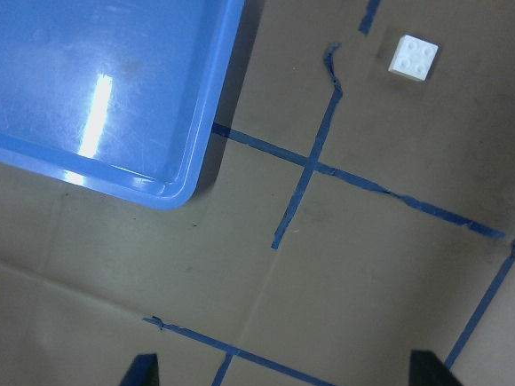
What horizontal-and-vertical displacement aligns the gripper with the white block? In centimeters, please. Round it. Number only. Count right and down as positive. [15, -19]
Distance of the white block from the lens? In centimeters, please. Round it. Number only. 40
